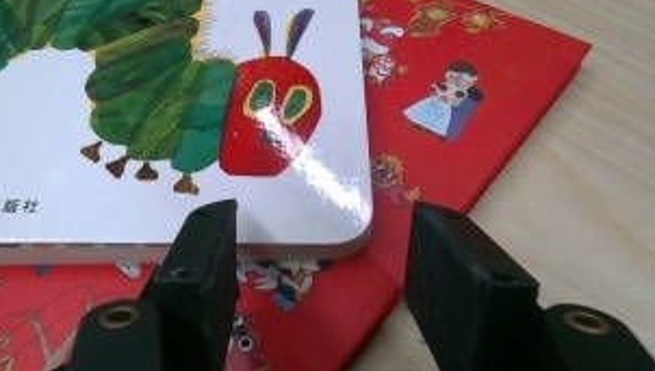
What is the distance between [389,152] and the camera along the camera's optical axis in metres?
0.137

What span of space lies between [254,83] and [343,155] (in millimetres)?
36

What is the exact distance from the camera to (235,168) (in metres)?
0.121

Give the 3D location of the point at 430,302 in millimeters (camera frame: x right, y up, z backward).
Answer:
(18, -21, -85)

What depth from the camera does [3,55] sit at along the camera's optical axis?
5.65 inches

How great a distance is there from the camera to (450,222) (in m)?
0.086

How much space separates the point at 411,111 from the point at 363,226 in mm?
48

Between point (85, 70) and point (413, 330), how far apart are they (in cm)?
12.1

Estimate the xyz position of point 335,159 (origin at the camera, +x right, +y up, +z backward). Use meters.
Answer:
(0.002, 0.007, -0.123)

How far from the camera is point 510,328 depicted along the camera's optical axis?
0.225 feet

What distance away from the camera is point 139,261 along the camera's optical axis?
0.118m

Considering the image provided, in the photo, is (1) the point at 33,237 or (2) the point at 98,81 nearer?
(1) the point at 33,237

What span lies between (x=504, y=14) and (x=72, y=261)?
6.10 inches

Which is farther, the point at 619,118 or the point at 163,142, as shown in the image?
the point at 619,118

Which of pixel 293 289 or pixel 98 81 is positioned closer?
pixel 293 289

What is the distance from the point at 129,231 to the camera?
0.360 feet

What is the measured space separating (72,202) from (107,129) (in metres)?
0.024

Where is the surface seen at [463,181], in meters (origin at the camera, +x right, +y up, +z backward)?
(0.036, 0.001, -0.131)

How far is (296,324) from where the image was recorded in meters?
0.111

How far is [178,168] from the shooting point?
0.395ft

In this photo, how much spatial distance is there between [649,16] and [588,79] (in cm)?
3.9
